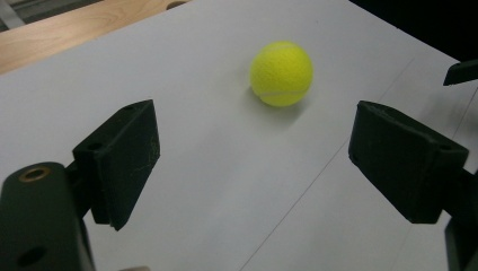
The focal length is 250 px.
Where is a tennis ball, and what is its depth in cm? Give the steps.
Position in the image: (281, 72)
Endpoints: (258, 97), (304, 51)
Span in the image = √((304 - 258)² + (97 - 51)²) = 65 px
Real span ≈ 6.5 cm
Depth = focal length × real span / span in the image = 250 × 6.5 / 65 = 25.0 cm
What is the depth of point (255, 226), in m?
0.20
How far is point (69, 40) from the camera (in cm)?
32.4
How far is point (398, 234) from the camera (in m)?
0.22
